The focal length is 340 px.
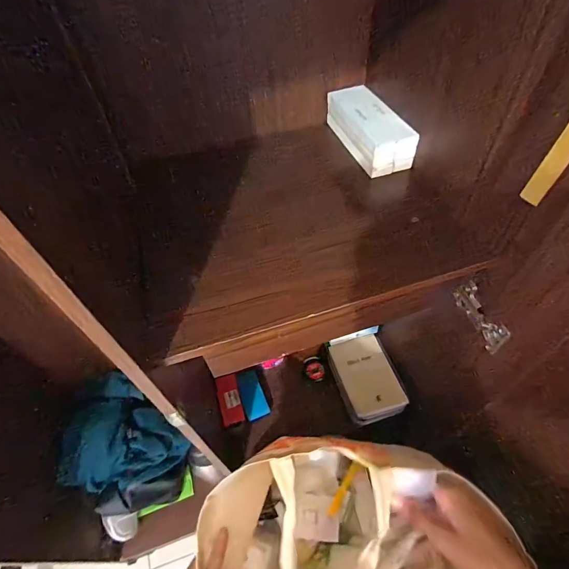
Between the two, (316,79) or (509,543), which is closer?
(509,543)

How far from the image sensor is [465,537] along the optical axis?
335mm

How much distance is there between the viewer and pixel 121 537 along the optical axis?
878mm

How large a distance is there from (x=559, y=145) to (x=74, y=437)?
0.932 meters

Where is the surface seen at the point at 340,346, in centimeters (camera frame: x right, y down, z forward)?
(12.0, 13.3, 72.8)

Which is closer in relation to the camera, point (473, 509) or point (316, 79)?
point (473, 509)

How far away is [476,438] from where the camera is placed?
465 millimetres

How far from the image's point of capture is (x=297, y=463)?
551mm

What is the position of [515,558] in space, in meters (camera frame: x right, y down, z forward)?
(0.222, 0.263, 0.317)

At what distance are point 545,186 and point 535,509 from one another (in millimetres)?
393

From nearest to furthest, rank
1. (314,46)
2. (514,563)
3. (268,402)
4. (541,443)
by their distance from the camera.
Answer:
1. (514,563)
2. (541,443)
3. (314,46)
4. (268,402)

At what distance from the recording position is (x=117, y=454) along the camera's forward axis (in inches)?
30.78

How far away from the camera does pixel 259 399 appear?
737mm

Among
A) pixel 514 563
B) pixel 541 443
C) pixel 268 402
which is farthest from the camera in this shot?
pixel 268 402

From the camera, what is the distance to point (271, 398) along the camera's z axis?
29.46 inches

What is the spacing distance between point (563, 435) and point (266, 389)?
1.742 feet

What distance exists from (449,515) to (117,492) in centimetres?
72.9

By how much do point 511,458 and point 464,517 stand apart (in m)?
0.127

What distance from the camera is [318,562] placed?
48.9 centimetres

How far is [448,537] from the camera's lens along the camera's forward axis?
0.341m

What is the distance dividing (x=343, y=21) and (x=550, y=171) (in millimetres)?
409

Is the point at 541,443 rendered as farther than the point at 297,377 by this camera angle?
No

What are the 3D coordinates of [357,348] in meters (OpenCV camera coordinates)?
(0.156, 0.137, 0.723)
